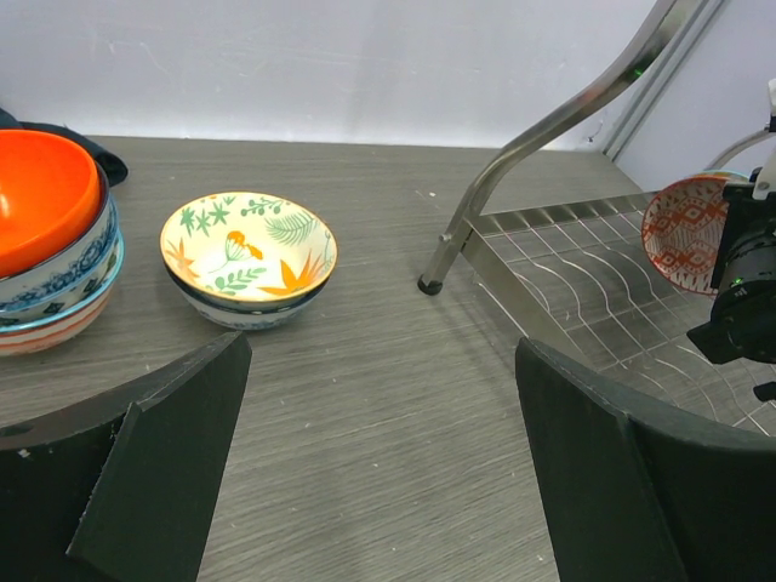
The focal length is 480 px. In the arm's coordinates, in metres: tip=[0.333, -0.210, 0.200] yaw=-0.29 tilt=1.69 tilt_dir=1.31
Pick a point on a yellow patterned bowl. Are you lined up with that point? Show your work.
Yellow patterned bowl: pixel (255, 251)
Where the gripper would land if it went straight down: (295, 547)
Error right in the picture ≈ -0.068 m
Error up in the picture ≈ 0.209 m
Picture right, in the arm's axes = (cos(yaw), sin(yaw)) = (cos(-0.29), sin(-0.29)) = (0.958, -0.286)
Picture up, in the arm's axes = (-sin(yaw), cos(yaw)) = (0.286, 0.958)
Move = error right · picture right + error up · picture up = -0.068 · (0.958, -0.286) + 0.209 · (0.286, 0.958) = (-0.005, 0.220) m
Target = tip + move = (0.333, -0.210) + (-0.005, 0.220) = (0.328, 0.010) m
Length of the move = √((-0.005)² + 0.220²) = 0.220 m
Lined up (within 0.02 m)? 0.220 ≥ 0.02, so no
